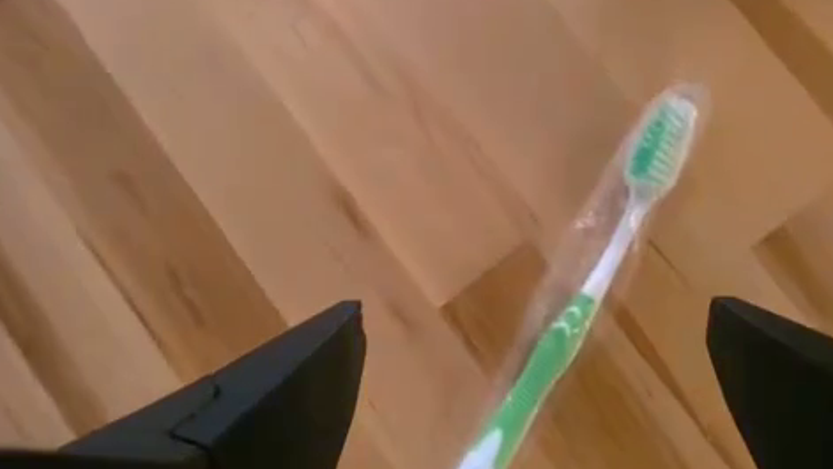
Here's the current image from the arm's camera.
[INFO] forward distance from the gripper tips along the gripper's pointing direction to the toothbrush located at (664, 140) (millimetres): 78
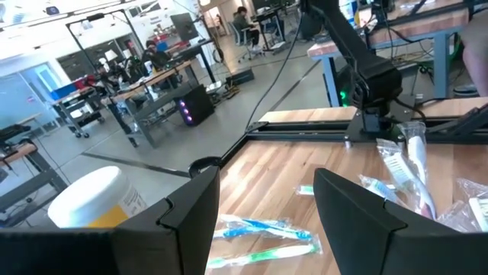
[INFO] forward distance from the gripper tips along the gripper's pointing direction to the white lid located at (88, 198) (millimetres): 188
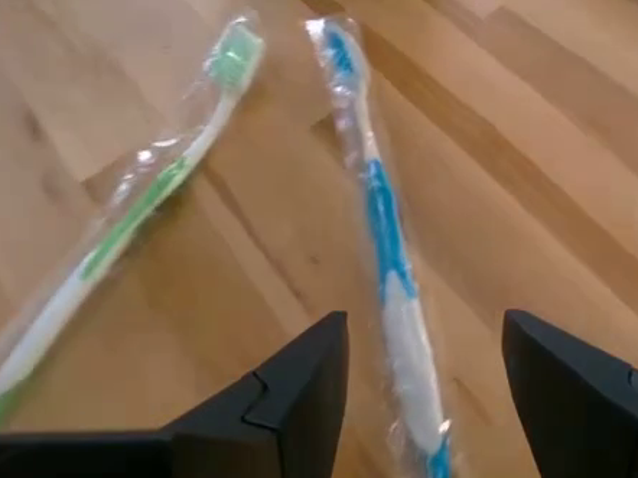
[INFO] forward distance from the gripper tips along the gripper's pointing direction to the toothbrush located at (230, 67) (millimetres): 133
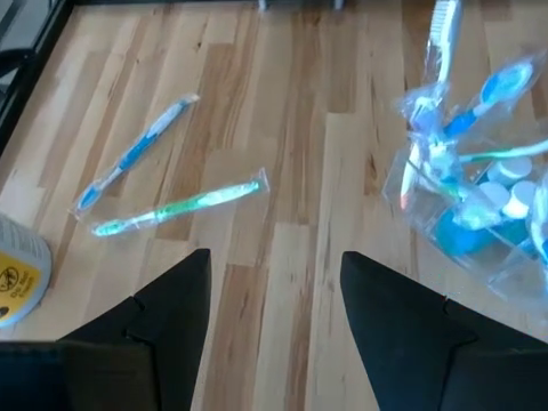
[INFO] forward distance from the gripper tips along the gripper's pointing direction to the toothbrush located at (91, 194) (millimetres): 310
